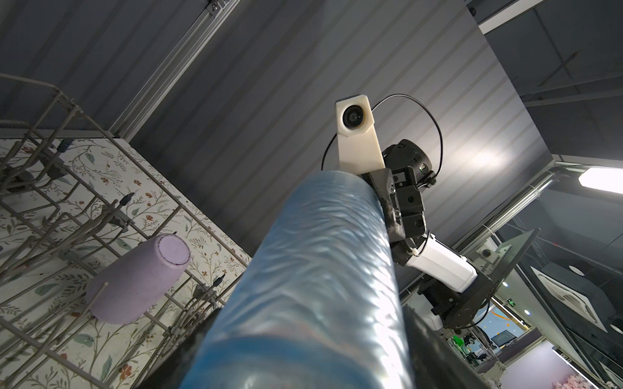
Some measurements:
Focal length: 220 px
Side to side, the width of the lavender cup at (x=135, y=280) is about 7.0 centimetres.
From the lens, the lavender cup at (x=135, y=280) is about 26.6 centimetres away.
